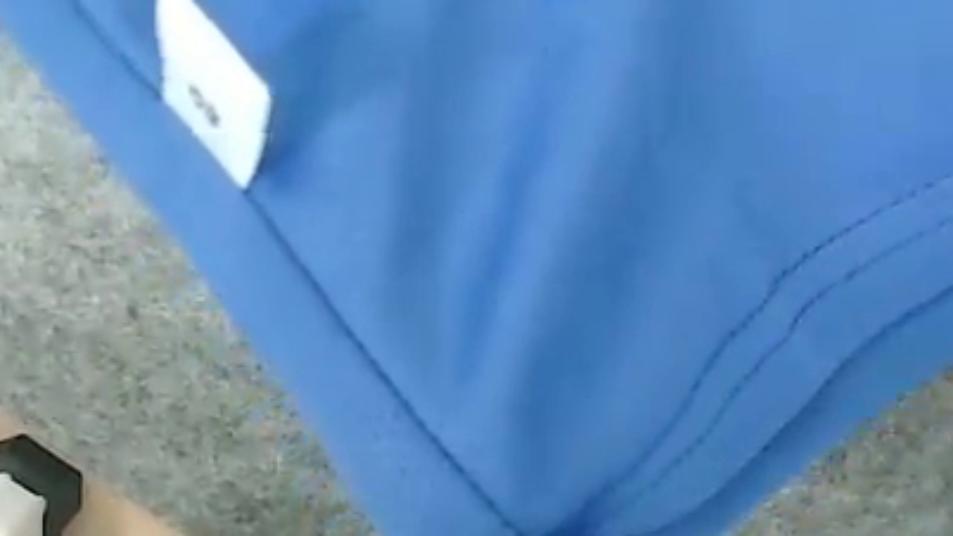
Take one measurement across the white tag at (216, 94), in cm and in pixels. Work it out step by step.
Real span ~ 2.2 cm
Edge pixels: (154, 22), (264, 148)
Span in pixels = sqrt((264 - 154)**2 + (148 - 22)**2) = 167 px
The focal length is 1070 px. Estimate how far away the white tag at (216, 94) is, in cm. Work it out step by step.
Distance from the camera = focal length * real span / span in pixels = 1070 * 2.2 / 167 = 14.1 cm
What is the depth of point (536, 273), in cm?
15.2
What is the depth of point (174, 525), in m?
0.20
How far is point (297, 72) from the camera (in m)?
0.14
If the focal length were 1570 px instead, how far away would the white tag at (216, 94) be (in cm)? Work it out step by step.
Distance from the camera = focal length * real span / span in pixels = 1570 * 2.2 / 167 = 20.7 cm
